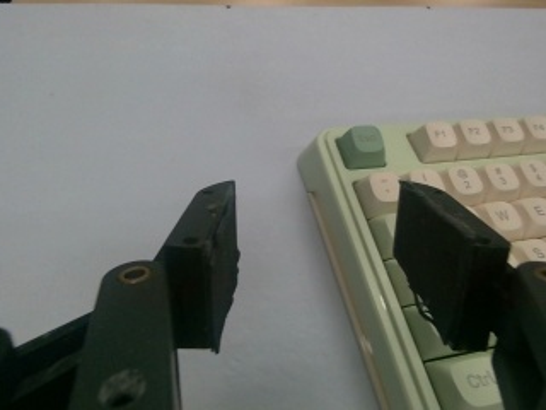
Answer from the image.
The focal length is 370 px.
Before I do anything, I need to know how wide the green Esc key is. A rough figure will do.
20 mm.
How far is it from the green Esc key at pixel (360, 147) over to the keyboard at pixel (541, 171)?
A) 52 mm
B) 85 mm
B)
